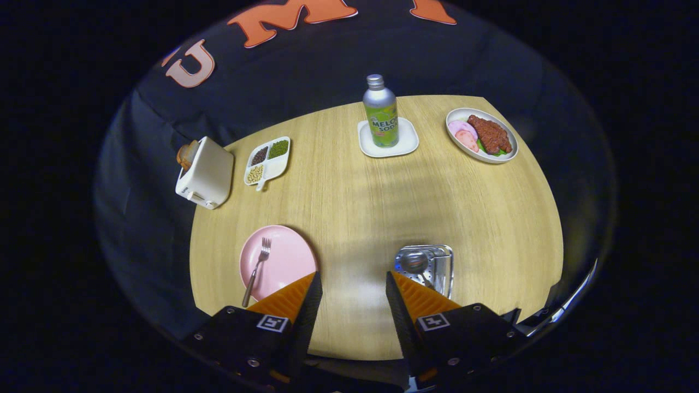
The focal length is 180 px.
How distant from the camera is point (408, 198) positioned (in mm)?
324

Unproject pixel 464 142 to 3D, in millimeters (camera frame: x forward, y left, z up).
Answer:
(323, -246, 158)

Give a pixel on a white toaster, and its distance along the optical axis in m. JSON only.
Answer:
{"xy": [206, 172], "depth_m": 0.362}

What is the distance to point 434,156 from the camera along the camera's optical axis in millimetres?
344

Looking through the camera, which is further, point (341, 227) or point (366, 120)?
point (366, 120)

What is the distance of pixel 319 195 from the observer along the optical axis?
1.229ft

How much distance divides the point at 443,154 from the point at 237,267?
57.6 cm

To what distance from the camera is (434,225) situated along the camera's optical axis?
291mm

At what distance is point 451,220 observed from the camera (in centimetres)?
28.6

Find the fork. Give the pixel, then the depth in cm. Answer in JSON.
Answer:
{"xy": [256, 270], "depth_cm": 32.9}

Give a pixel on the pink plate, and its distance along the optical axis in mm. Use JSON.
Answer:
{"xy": [278, 262], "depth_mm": 329}

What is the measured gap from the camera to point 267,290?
1.011 ft

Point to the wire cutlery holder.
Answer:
[437, 265]

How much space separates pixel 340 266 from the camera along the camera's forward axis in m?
0.305

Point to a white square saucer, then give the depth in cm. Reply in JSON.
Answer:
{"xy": [407, 144], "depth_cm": 36.8}

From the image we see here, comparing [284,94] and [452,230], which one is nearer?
[452,230]

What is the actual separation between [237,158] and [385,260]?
605mm

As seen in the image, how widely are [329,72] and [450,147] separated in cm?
44.8

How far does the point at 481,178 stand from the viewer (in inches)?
11.72

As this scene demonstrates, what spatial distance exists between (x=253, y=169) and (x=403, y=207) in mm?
417

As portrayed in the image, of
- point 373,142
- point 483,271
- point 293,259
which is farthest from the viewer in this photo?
point 373,142

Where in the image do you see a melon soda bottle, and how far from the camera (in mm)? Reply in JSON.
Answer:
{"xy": [380, 112], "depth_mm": 267}

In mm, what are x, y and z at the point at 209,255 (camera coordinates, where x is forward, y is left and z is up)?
(391, 443, -181)
